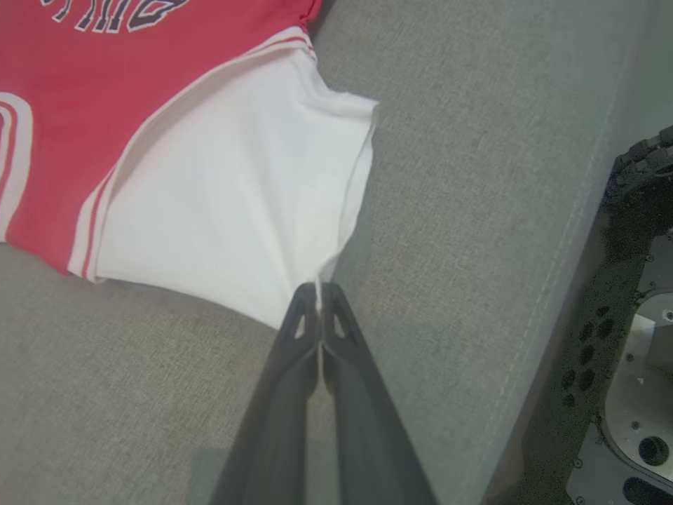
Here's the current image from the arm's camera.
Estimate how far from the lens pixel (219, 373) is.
155 mm.

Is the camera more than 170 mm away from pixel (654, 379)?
Yes.

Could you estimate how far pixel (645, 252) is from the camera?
381 mm.

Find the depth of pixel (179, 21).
187 mm.

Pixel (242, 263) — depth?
142 mm.

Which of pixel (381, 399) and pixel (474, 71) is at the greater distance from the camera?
Pixel (474, 71).

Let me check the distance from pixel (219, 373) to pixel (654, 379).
392 mm.

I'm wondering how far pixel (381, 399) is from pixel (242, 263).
93 mm.

